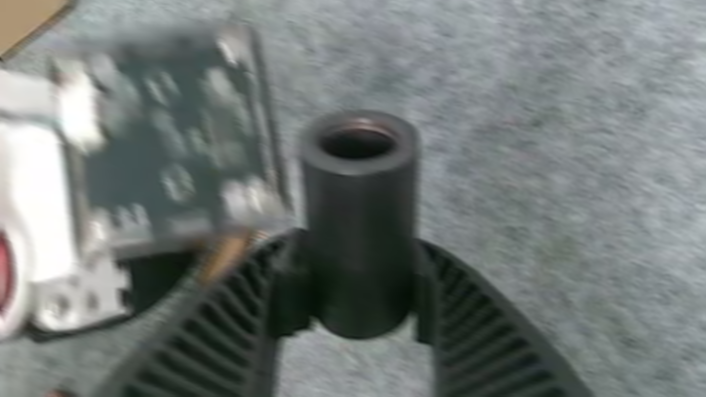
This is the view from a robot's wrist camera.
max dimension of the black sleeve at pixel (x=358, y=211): 42 mm
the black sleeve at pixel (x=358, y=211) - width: 20 mm
